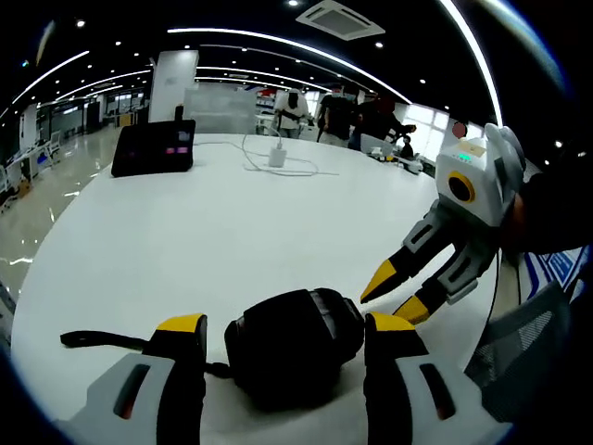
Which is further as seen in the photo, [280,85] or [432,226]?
[280,85]

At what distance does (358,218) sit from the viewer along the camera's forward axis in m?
0.394

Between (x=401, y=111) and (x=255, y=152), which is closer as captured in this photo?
(x=255, y=152)

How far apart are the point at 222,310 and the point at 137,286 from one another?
0.103m

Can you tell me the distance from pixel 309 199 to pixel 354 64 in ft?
17.187

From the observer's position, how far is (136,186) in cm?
32.7

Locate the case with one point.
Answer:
[294,344]

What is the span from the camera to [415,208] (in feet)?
1.820

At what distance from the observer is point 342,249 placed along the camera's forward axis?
0.291 meters

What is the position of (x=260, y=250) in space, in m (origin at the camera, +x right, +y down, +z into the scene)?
(-0.041, 0.033, 0.254)

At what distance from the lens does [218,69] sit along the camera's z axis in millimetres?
4353

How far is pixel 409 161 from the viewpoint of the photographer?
4.082 feet

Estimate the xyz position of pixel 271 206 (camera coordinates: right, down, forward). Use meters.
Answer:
(-0.039, -0.036, 0.361)

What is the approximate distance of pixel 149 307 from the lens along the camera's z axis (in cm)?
14.4

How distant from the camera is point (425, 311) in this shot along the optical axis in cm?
12.5

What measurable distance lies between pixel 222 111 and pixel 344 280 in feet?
3.834

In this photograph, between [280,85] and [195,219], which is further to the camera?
[280,85]

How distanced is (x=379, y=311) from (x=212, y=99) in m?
1.248
